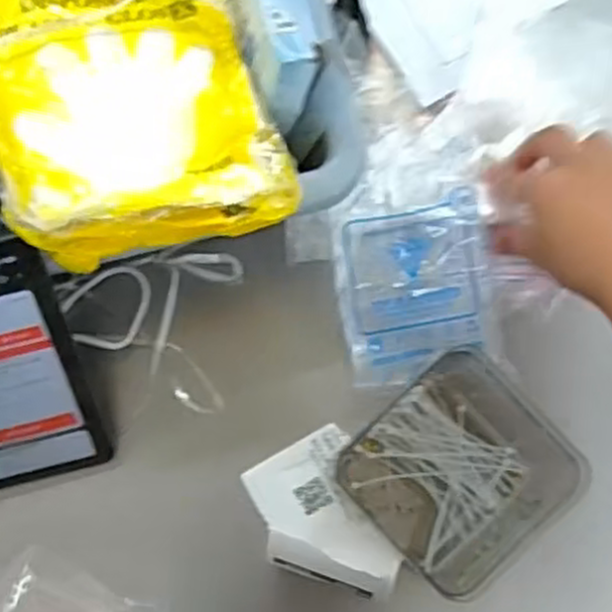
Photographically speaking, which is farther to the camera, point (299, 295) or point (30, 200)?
point (299, 295)

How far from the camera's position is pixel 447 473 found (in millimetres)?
504

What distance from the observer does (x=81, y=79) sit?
1.442ft

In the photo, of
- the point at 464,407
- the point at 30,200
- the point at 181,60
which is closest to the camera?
the point at 30,200

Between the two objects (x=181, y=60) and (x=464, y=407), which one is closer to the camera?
(x=181, y=60)

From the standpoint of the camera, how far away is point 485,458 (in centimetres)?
51.5

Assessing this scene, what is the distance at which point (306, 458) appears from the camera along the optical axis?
0.510 meters

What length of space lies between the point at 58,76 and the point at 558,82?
33.7cm

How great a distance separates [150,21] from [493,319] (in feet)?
0.925

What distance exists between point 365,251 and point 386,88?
0.381 ft

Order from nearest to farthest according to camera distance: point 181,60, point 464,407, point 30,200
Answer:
point 30,200
point 181,60
point 464,407

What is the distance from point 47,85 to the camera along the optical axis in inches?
17.09

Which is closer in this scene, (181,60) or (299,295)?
(181,60)

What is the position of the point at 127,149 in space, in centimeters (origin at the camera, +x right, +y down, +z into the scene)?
(-9.9, -8.2, 43.7)

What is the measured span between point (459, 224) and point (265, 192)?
15.6 centimetres

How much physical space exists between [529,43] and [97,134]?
32.2 centimetres

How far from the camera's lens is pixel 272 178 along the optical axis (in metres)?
0.437

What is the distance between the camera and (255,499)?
0.501m

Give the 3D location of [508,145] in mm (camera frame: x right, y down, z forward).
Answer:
(137, -104, 558)

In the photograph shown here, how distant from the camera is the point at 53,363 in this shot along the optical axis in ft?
1.522

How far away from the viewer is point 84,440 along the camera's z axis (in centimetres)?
49.4

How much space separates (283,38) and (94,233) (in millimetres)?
144

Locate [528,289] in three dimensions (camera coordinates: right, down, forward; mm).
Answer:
(150, -7, 535)
